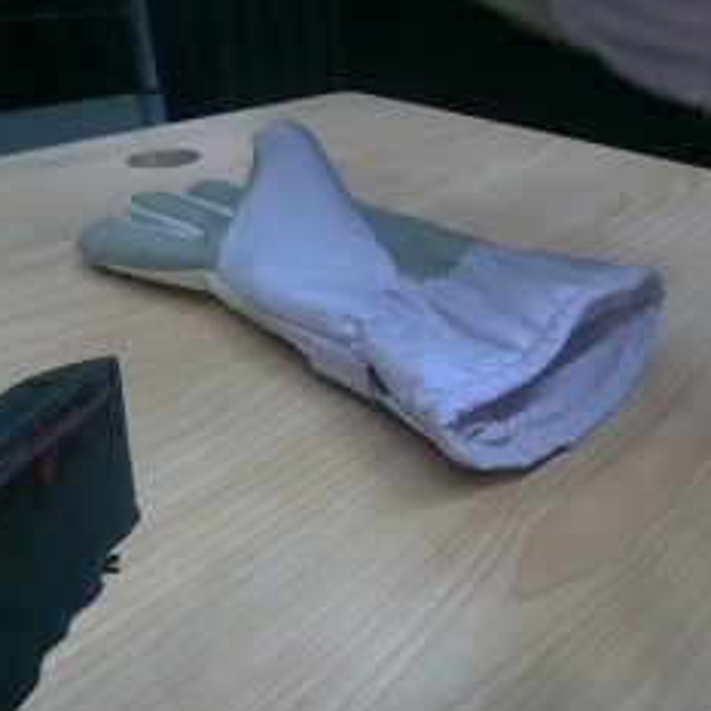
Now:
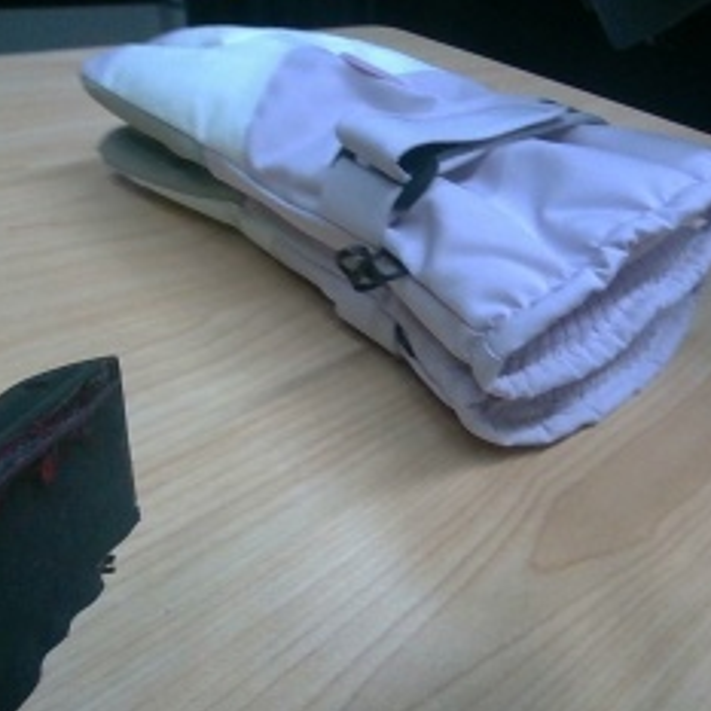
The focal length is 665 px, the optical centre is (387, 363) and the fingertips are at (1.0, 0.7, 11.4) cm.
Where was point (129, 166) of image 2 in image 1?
[105, 256]
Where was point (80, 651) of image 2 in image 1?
out of view
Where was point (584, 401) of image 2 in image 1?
[559, 426]
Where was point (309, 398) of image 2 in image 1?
[291, 453]
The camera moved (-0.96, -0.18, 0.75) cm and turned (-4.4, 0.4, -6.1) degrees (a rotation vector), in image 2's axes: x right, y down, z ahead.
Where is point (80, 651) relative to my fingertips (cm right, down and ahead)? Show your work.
In image 1: out of view, so can't triangulate
Depth ≈ 12.8 cm
Right of the camera = (x - centre x) × depth / focal length = (80 - 387) × 12.8 / 665 = -5.9 cm
Down from the camera = (y - centre y) × depth / focal length = (651 - 363) × 12.8 / 665 = 5.5 cm
From the fingertips = (right, down, depth) - fingertips = (-5.9, 5.5, 12.8) - (1.0, 0.7, 11.4) = (-6.9, 4.8, 1.4) cm
Would the fingertips close on that exact spot? no
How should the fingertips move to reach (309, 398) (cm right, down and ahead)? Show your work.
In image 1: (291, 453)
Lens distortion: small
Corrected for the turn = (291, 453) rotated by (4.4, -0.4, 6.1) degrees = (281, 391)
Parallax in x = 281 - 309 = -28 px
Pixels from centre = 281 - 387 = -106 px
Depth = (focal length × move right - pixels from centre × move ahead) / parallax = (665 × (-0.96) - (-106) × 0.75) / (-28) = (-638.4 - (-79.5)) / (-28) = -558.9 / (-28) = 20.0 cm
Right of the camera = (x - centre x) × depth / focal length = (309 - 387) × 20.0 / 665 = -2.3 cm
Down from the camera = (y - centre y) × depth / focal length = (398 - 363) × 20.0 / 665 = 1.1 cm
From the fingertips = (right, down, depth) - fingertips = (-2.3, 1.1, 20.0) - (1.0, 0.7, 11.4) = (-3.3, 0.4, 8.6) cm
Would the fingertips close on that exact spot? no
